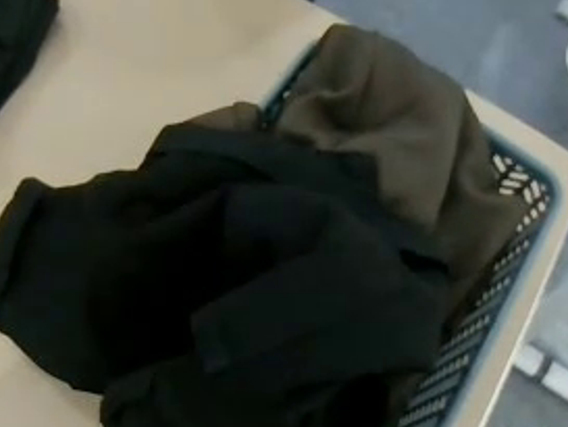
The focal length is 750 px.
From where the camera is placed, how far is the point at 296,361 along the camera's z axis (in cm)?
33.2

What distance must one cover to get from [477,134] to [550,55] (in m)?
1.58

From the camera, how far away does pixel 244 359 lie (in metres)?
0.33

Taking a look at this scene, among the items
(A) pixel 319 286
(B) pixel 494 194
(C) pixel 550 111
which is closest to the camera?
(A) pixel 319 286

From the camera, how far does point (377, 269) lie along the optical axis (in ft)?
1.17

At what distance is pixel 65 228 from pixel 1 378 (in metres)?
0.18

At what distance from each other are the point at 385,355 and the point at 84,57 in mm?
455

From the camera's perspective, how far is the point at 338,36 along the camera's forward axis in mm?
519

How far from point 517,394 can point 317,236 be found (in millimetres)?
1343

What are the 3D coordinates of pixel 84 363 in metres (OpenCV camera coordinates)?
(-0.111, 0.082, 0.405)

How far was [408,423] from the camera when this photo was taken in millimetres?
513

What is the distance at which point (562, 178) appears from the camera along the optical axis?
70.3 cm

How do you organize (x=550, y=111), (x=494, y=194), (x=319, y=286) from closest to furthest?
1. (x=319, y=286)
2. (x=494, y=194)
3. (x=550, y=111)

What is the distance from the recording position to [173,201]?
423mm

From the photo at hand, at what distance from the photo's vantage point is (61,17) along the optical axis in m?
0.69

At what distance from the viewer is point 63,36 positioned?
2.234 ft

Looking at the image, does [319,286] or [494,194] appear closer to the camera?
[319,286]

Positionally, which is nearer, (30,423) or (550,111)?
(30,423)

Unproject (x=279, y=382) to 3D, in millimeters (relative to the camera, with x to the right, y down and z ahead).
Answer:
(-2, 75, 331)

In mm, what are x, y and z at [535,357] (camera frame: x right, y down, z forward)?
(559, 315, 1600)

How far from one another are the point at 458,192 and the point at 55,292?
10.88 inches

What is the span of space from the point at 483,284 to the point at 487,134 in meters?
0.11
